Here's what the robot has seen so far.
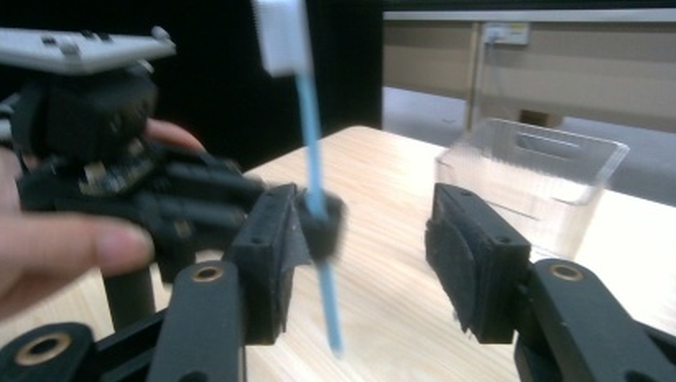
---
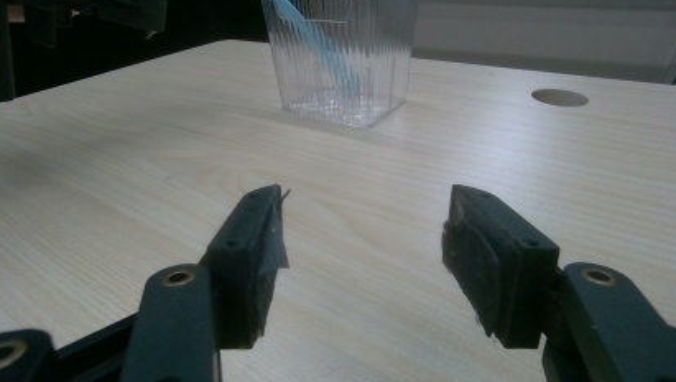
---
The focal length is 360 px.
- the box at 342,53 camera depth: 28.0 cm
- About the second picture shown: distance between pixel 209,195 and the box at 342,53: 14.9 cm
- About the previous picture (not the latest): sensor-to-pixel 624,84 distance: 128.8 cm
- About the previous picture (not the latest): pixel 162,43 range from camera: 17.2 cm
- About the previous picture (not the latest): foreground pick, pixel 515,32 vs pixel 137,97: pixel 137,97
